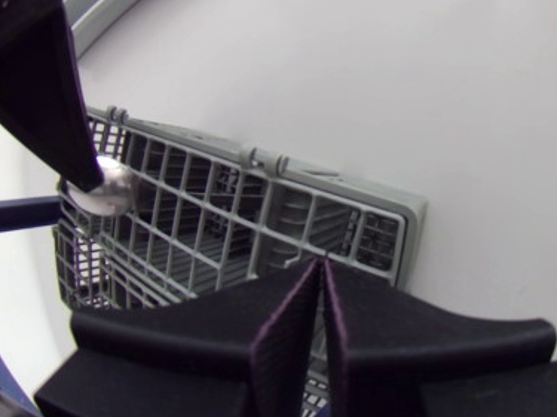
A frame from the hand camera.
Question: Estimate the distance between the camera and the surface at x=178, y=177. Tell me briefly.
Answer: The surface at x=178, y=177 sits 6.2 inches from the camera.

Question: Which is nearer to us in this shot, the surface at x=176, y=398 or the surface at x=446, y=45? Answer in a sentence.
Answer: Of the surface at x=176, y=398 and the surface at x=446, y=45, the one in front from the camera's view is the surface at x=176, y=398.

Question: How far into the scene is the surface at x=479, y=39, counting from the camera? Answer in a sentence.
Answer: Looking through the camera, the surface at x=479, y=39 is about 6.8 inches away.

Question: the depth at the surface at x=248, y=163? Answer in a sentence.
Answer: The image puts the surface at x=248, y=163 at a depth of 4.8 inches.

